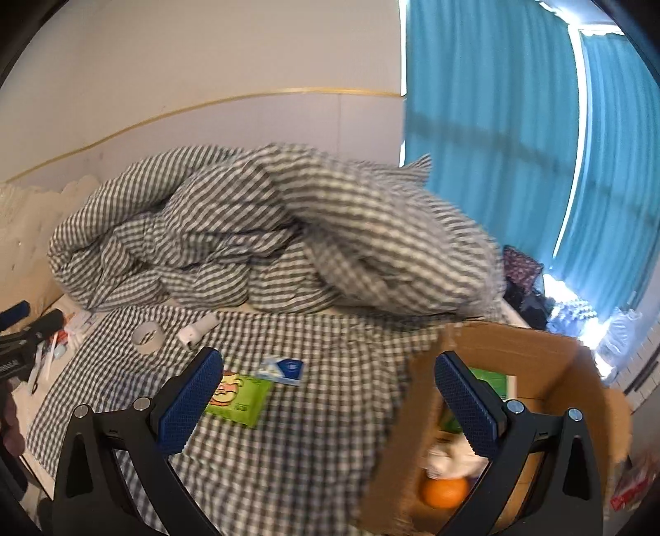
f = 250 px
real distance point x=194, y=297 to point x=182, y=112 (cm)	116
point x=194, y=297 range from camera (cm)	54
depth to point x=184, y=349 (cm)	46
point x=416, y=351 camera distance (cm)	45
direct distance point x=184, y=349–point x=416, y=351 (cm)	47
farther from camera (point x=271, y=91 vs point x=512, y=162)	point x=512, y=162
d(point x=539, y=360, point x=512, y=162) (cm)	157
